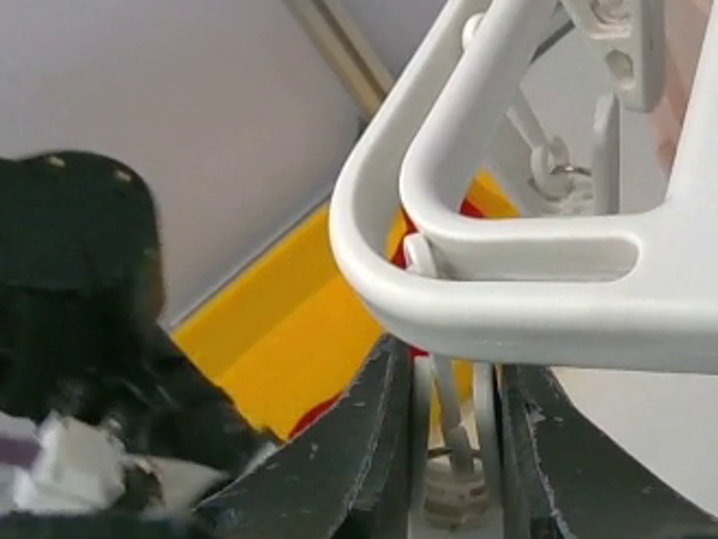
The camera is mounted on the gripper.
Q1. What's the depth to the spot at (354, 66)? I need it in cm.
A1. 81.6 centimetres

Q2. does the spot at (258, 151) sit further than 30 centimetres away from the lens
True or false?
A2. true

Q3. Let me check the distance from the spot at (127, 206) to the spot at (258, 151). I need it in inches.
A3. 23.6 inches

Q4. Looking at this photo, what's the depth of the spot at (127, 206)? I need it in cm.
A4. 27.9 centimetres

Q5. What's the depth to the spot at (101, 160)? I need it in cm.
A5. 28.2 centimetres

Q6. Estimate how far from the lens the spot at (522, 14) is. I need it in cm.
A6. 15.7 centimetres

